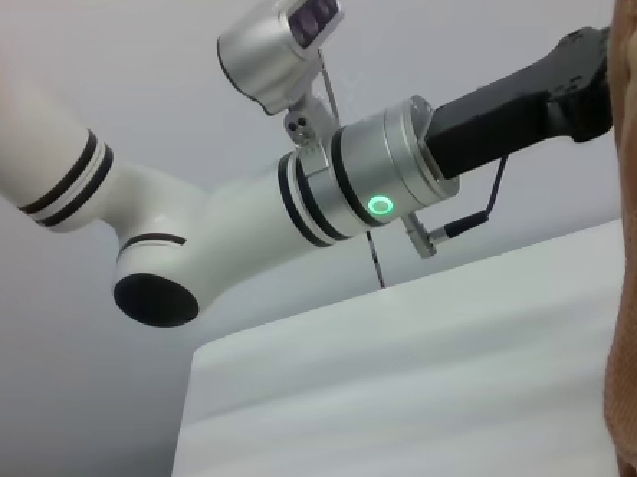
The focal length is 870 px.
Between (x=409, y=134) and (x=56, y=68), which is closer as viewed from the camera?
(x=409, y=134)

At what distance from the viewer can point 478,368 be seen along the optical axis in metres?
0.589

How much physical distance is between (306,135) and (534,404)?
21.2 centimetres

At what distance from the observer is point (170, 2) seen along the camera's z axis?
79.7cm

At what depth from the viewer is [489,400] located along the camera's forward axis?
541mm

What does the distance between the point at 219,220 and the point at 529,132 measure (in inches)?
7.82

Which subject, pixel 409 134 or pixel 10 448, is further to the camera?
pixel 10 448

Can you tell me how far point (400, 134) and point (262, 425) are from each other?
0.781 ft

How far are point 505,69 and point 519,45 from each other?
2.5 centimetres

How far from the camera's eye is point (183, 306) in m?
0.562

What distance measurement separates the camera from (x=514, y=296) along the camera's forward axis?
70.5 cm

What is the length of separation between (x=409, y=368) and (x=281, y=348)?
0.161 m

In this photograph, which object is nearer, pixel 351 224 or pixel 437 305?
pixel 351 224

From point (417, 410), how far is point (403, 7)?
0.406 m

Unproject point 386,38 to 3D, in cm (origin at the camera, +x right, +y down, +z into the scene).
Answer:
(6.2, -18.4, 80.9)

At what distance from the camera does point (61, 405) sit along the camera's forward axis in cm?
85.4

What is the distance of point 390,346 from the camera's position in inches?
26.60

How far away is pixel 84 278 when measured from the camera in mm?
830

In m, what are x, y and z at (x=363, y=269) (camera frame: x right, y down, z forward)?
(0.043, 0.030, 0.840)

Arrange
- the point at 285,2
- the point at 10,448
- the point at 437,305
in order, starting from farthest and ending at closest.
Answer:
the point at 10,448 → the point at 437,305 → the point at 285,2

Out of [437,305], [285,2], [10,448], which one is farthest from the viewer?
[10,448]

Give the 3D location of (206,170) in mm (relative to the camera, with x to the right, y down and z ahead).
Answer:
(-104, -63, 825)

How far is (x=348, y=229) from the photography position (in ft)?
1.746
